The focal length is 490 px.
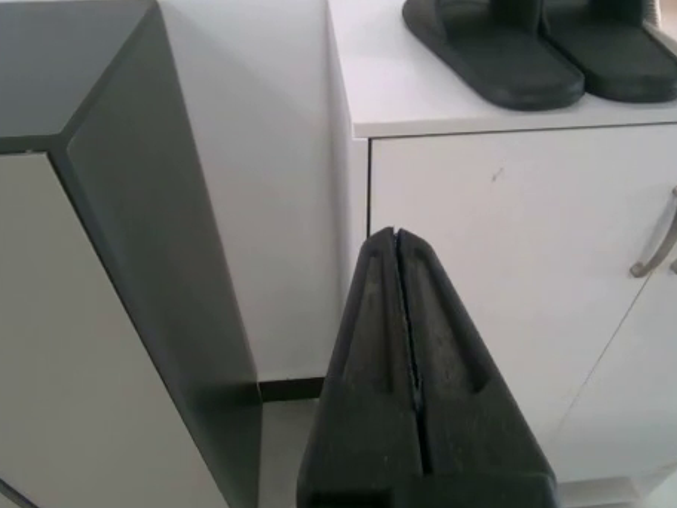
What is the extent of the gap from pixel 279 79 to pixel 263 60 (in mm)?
24

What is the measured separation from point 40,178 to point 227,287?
384 millimetres

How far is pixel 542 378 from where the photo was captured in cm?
43.8

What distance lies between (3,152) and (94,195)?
49 mm

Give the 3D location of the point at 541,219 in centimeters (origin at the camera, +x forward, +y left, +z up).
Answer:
(29.9, -12.8, 2.2)

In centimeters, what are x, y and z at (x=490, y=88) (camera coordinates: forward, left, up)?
(25.1, -8.0, 8.6)

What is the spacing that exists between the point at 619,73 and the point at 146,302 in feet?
1.123

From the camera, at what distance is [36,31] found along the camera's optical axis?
0.371m

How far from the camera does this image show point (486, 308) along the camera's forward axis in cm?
35.9

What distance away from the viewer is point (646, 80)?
24.8cm

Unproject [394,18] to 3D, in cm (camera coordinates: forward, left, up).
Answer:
(35.3, -4.1, 17.1)

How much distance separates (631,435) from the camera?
0.553 m

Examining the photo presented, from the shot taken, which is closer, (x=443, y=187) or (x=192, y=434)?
(x=443, y=187)

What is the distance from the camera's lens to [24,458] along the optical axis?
0.484 meters

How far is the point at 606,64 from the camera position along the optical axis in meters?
0.260

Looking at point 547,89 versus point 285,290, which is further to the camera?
point 285,290

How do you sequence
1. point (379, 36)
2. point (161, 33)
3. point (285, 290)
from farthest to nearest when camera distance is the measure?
1. point (285, 290)
2. point (161, 33)
3. point (379, 36)

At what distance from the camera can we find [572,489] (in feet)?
2.334

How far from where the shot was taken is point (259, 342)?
0.759 meters

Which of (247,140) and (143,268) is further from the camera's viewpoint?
(247,140)

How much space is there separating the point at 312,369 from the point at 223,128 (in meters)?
0.454

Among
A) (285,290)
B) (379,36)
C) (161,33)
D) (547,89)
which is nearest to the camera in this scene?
(547,89)

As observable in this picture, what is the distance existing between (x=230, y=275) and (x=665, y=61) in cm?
53.6
